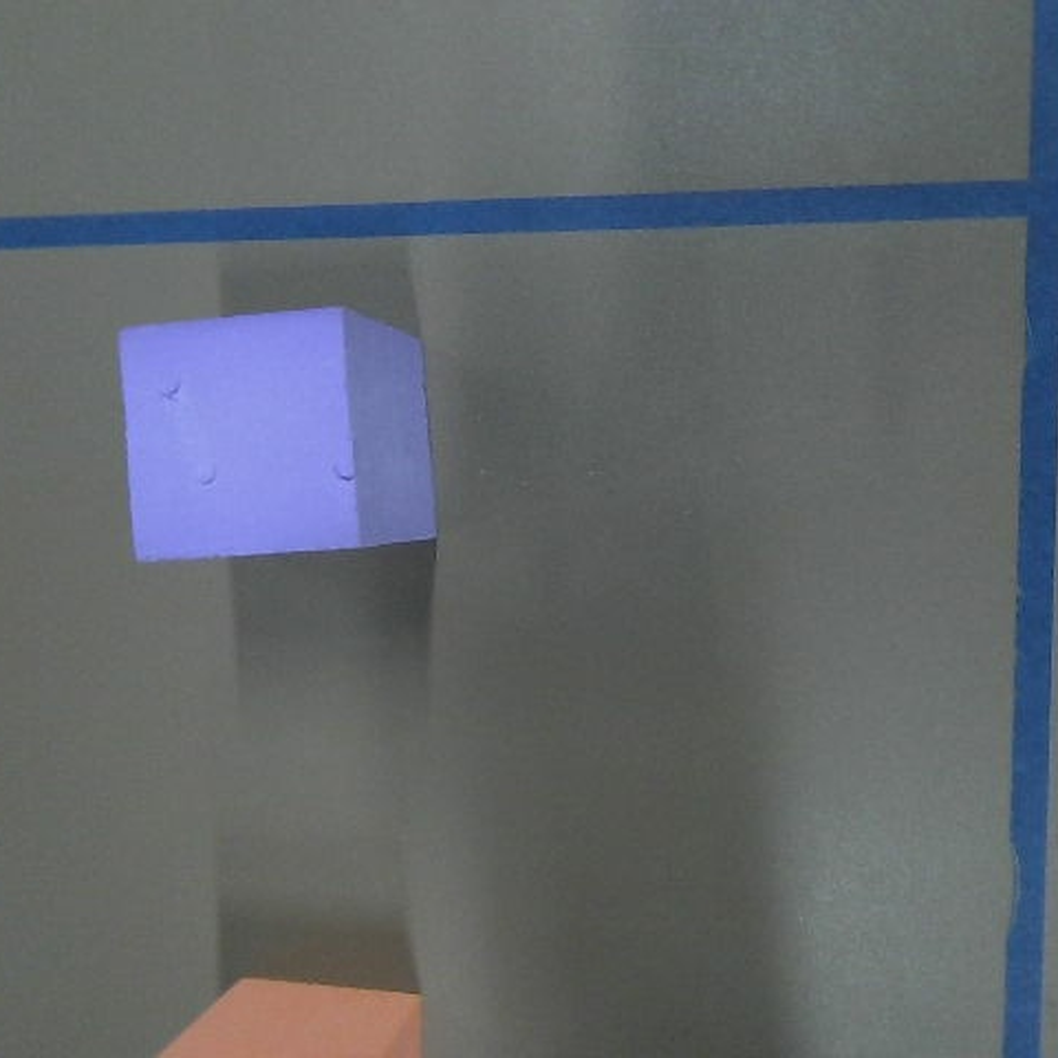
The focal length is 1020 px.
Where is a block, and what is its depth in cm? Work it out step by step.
Location: (278, 424)
Edge pixels: (129, 444), (426, 421)
Apparent size = sqrt((426 - 129)^2 + (444 - 421)^2) = 298 px
Real size ≈ 8.1 cm
Depth = focal length * real size / apparent size = 1020 * 8.1 / 298 = 27.7 cm
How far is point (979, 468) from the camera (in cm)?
28.9
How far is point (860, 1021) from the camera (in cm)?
30.1
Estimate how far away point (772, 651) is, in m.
0.299
